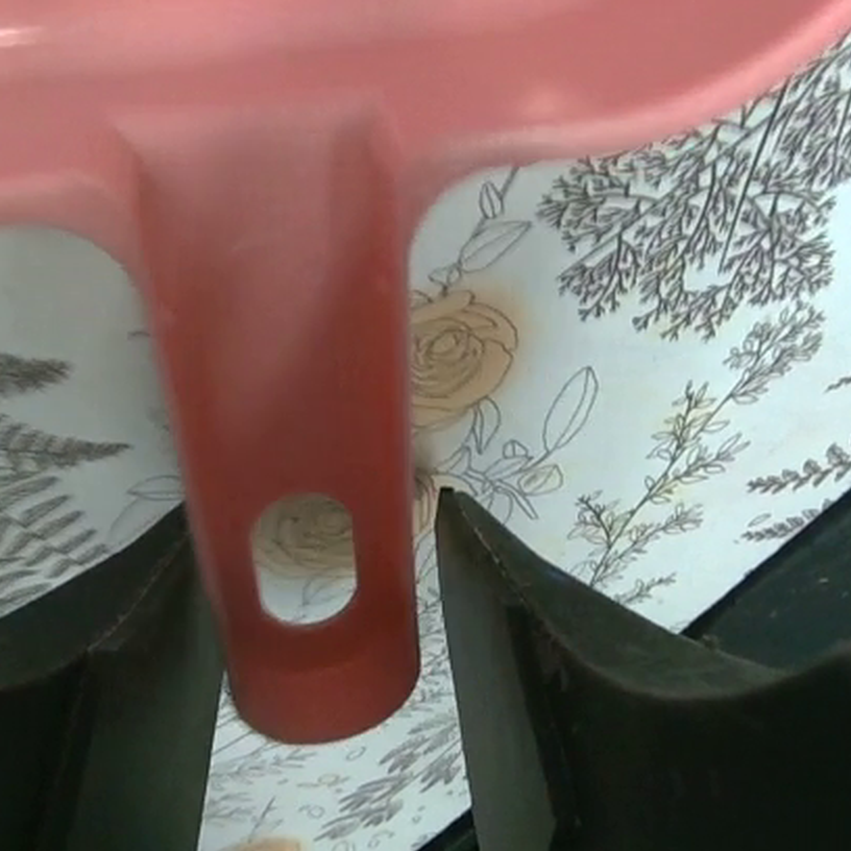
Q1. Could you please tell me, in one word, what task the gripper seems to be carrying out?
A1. Grasping

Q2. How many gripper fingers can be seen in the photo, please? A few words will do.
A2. Two gripper fingers

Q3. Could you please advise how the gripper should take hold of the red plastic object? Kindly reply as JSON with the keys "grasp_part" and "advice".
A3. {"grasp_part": "handle", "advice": "Close the fingers gently on both sides of the handle, then lift slowly and keep it level."}

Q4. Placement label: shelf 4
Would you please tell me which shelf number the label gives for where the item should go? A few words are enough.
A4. Shelf 4

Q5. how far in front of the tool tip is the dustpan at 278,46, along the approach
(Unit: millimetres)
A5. 11 mm

